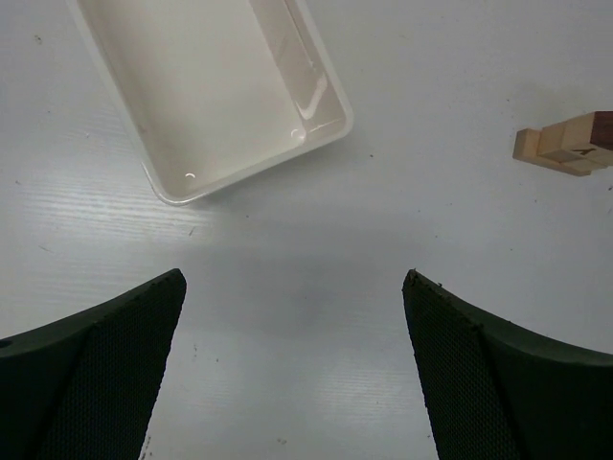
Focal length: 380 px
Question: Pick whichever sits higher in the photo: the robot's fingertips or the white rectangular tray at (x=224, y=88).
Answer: the white rectangular tray at (x=224, y=88)

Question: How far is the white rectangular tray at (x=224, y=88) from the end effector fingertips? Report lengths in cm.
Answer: 23.9 centimeters

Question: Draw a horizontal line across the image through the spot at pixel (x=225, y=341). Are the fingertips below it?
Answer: no

